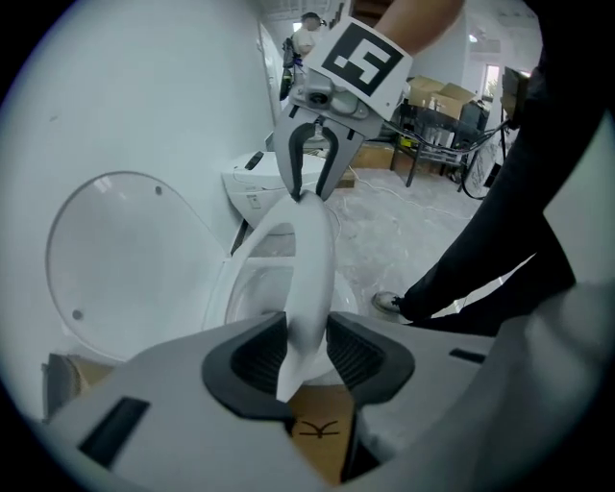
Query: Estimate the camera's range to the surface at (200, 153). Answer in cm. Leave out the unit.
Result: 58.1
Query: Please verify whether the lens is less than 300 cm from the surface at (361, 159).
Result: Yes
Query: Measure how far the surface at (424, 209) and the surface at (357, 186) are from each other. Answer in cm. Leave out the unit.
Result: 71.9
